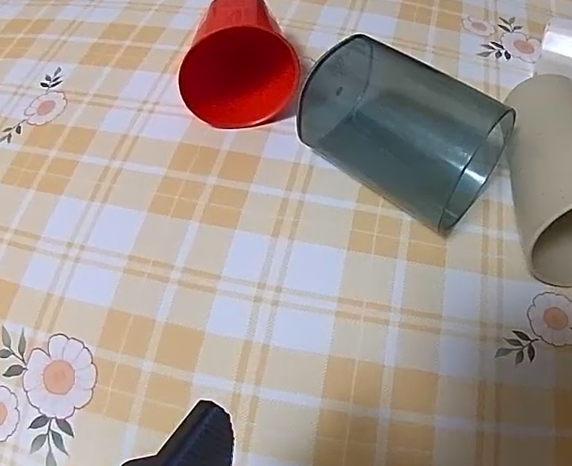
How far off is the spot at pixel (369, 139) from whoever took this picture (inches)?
9.4
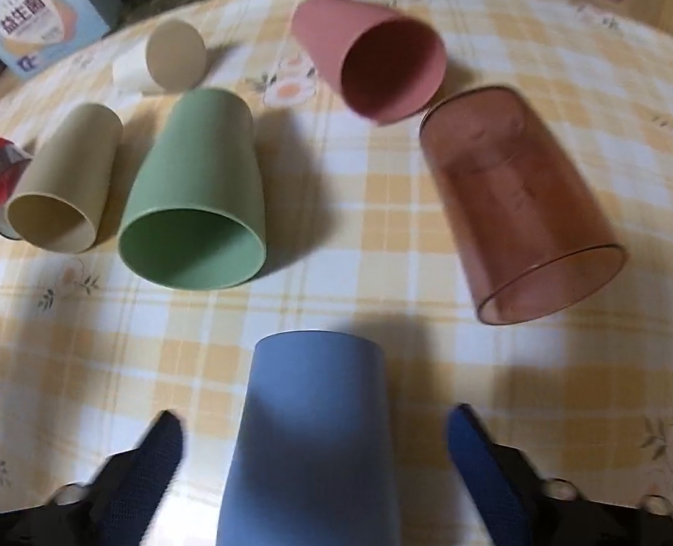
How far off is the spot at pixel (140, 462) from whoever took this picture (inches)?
3.0
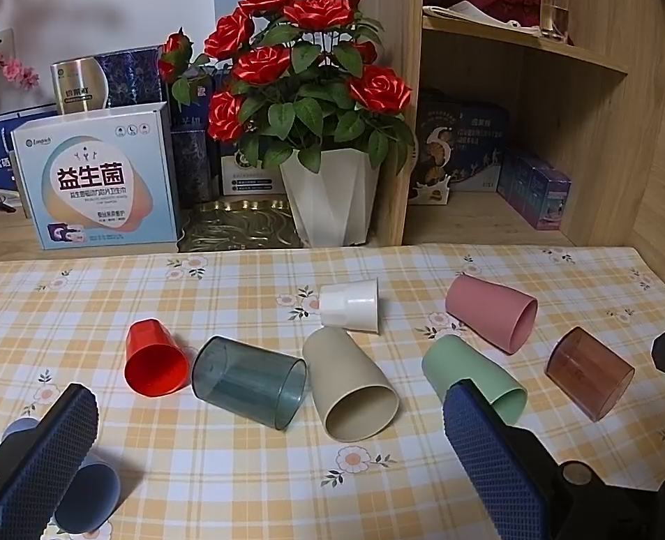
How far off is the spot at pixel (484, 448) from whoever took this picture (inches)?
3.7
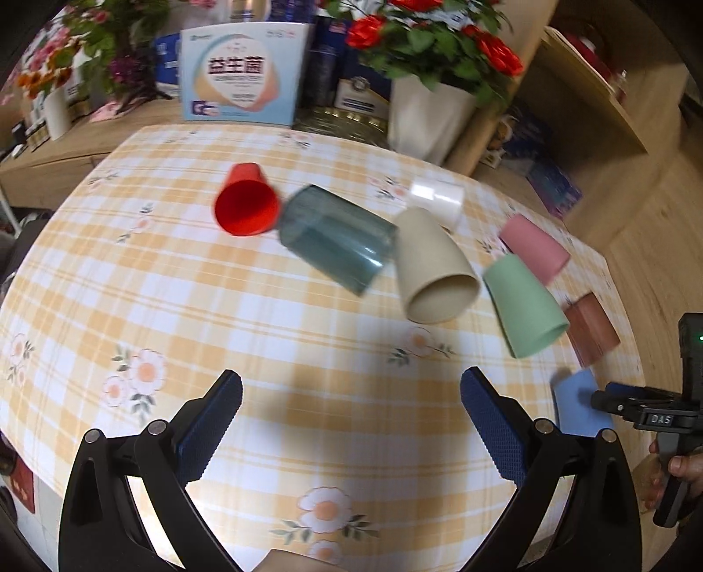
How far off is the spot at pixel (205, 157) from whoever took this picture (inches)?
13.0
